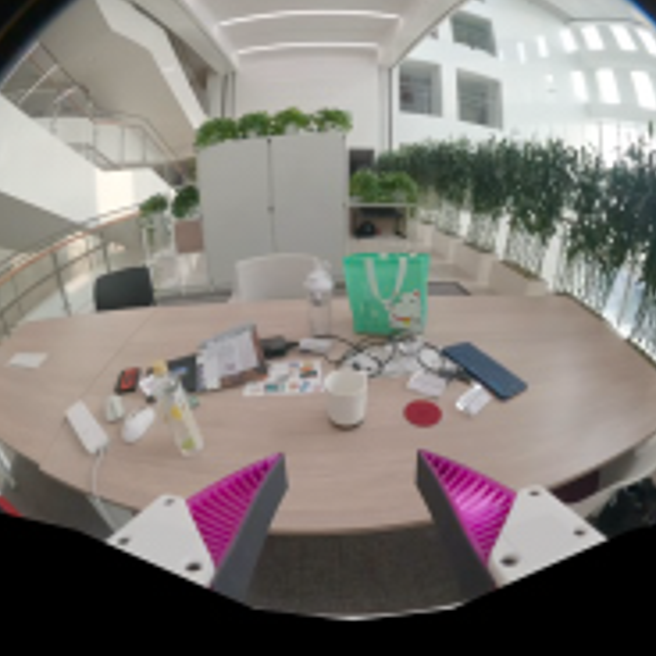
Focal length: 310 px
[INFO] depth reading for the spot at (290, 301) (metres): 1.3
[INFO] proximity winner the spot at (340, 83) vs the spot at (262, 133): spot at (262, 133)
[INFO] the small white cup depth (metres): 0.6
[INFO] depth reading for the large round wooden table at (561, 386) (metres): 0.7
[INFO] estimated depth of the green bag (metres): 1.0
